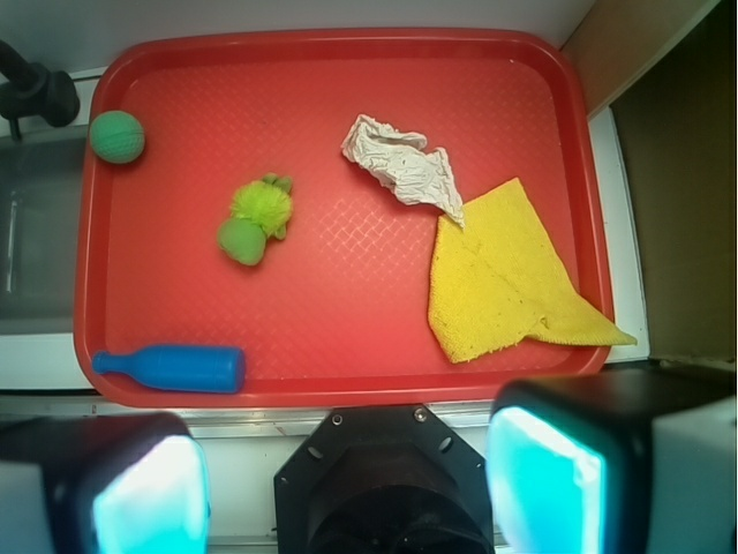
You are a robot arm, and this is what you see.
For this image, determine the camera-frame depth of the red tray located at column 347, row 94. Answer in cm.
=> 30.0 cm
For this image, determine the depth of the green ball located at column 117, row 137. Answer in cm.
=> 27.1 cm
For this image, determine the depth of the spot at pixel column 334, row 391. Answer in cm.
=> 26.2 cm
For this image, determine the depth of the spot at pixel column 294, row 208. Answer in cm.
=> 29.0 cm
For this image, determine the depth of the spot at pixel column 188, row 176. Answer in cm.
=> 29.7 cm
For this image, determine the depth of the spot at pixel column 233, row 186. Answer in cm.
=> 29.4 cm
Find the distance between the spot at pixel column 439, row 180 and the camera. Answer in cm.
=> 26.7 cm
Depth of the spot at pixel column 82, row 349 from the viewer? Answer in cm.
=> 26.7 cm
